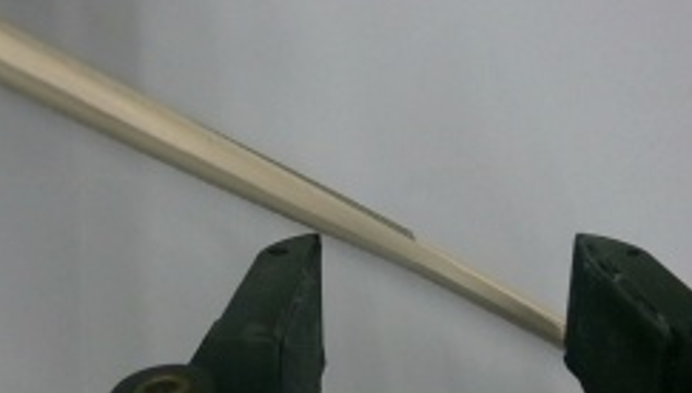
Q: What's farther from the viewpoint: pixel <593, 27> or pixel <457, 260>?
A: pixel <593, 27>
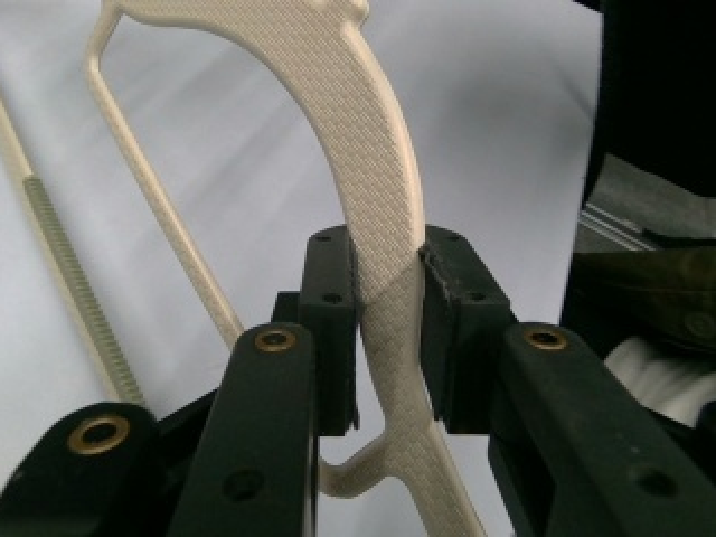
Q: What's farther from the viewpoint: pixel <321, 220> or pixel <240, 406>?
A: pixel <321, 220>
